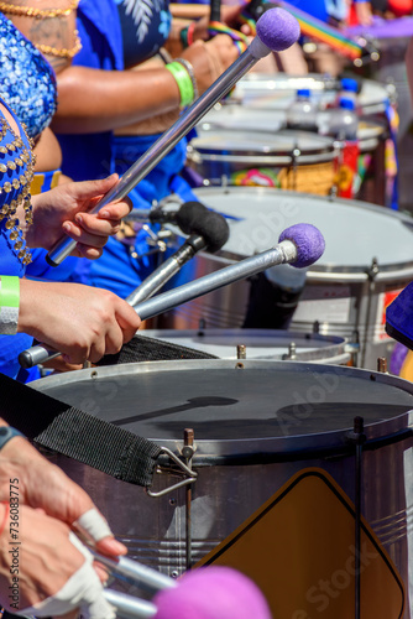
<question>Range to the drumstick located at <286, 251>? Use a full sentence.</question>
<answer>The estimated depth of the drumstick located at <286, 251> from the camera is 1.63 m.</answer>
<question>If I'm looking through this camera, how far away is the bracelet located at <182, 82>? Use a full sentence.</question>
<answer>The estimated depth of the bracelet located at <182, 82> from the camera is 2.29 m.</answer>
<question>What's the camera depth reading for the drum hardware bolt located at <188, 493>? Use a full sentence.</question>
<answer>The distance from the camera to the drum hardware bolt located at <188, 493> comes out to 1.48 m.</answer>
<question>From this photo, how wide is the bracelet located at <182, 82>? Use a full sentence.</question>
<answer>The width across the bracelet located at <182, 82> works out to 0.02 m.</answer>
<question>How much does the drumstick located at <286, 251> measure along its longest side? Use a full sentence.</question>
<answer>At its longest, the drumstick located at <286, 251> measures roughly 0.34 m.</answer>
